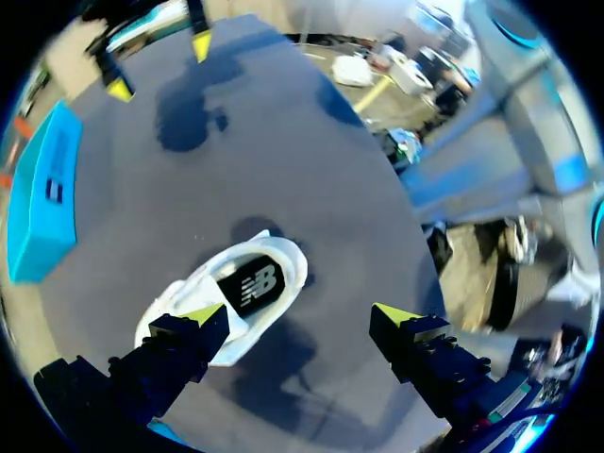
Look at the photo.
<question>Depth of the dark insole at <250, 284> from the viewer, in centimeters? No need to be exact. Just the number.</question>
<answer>23</answer>
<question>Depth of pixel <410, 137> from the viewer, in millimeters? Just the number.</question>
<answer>858</answer>
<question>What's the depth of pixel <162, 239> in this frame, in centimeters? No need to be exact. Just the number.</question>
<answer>25</answer>
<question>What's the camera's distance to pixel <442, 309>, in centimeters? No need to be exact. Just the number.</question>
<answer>32</answer>
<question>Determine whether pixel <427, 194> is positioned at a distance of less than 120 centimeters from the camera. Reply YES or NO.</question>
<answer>YES.</answer>
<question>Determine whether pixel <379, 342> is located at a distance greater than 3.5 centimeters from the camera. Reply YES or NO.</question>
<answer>YES.</answer>
